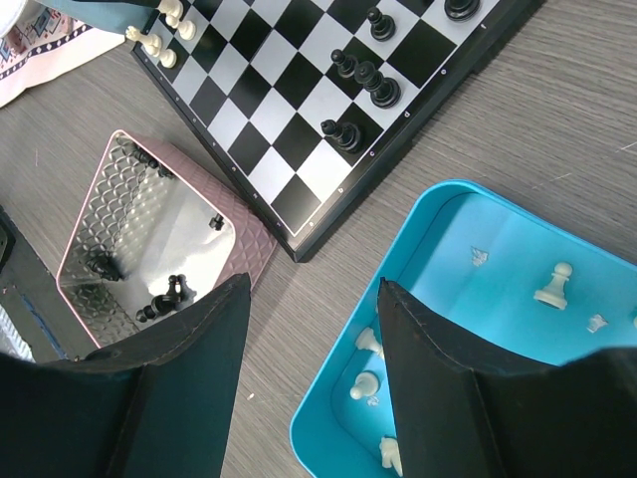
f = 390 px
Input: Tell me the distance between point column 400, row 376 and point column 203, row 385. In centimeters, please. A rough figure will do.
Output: ~5 centimeters
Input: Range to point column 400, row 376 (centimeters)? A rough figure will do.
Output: ~11 centimeters
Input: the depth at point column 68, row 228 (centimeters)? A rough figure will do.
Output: ~46 centimeters
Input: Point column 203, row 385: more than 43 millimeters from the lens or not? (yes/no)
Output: Yes
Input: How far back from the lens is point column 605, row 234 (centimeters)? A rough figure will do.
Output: ~20 centimeters
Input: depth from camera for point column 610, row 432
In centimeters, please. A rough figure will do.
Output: ~4 centimeters
